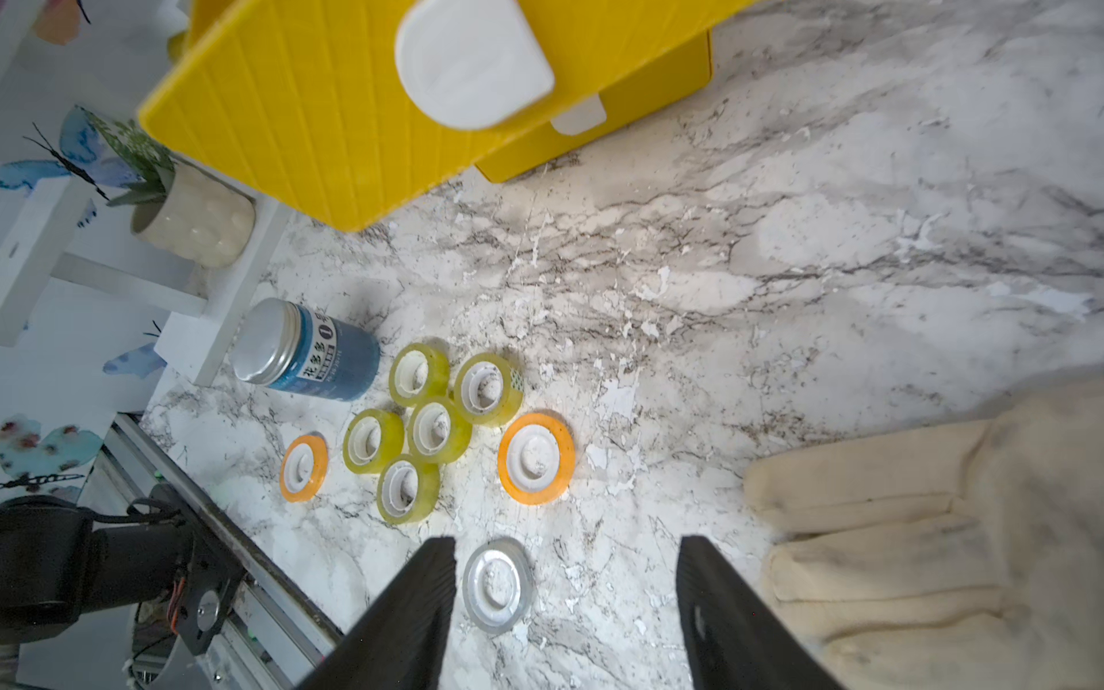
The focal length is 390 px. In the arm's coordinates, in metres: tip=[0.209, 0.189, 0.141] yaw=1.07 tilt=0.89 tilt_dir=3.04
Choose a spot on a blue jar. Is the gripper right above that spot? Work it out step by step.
Blue jar: pixel (305, 353)
Where the gripper would land: (663, 521)
Error right in the picture ≈ -0.245 m
Error up in the picture ≈ 0.103 m
Picture right, in the arm's axes = (cos(yaw), sin(yaw)) = (cos(1.07), sin(1.07)) = (0.480, 0.877)
Picture up, in the arm's axes = (-sin(yaw), cos(yaw)) = (-0.877, 0.480)
Move = error right × picture right + error up × picture up = -0.245 × (0.480, 0.877) + 0.103 × (-0.877, 0.480) = (-0.208, -0.165) m
Goal = tip + move = (0.209, 0.189) + (-0.208, -0.165) = (0.001, 0.024) m
Length of the move = √((-0.208)² + (-0.165)²) = 0.265 m
Lined up (within 0.02 m)? 0.265 ≥ 0.02, so no
